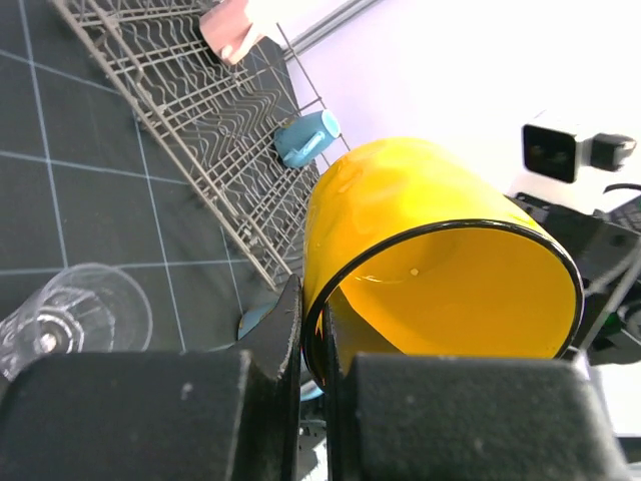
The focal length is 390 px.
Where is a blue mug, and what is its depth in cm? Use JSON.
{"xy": [312, 132], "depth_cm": 68.6}
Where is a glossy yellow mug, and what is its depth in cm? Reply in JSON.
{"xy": [433, 258], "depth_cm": 18.4}
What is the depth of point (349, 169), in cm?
15.1
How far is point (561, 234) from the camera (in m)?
0.254
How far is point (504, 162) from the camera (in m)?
0.739
